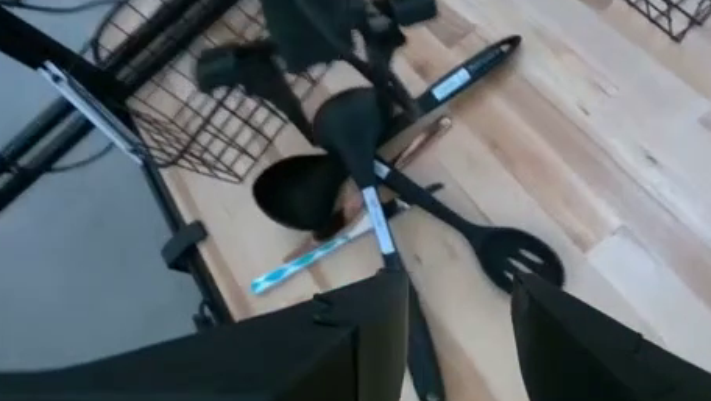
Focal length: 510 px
From the lens, the spot at column 389, row 258 is about 48.5 cm away.
From the viewpoint of this photo, the spot at column 495, row 347 is 43.1 cm away.
From where the picture was taken, the spot at column 641, row 223 is about 41.1 cm away.
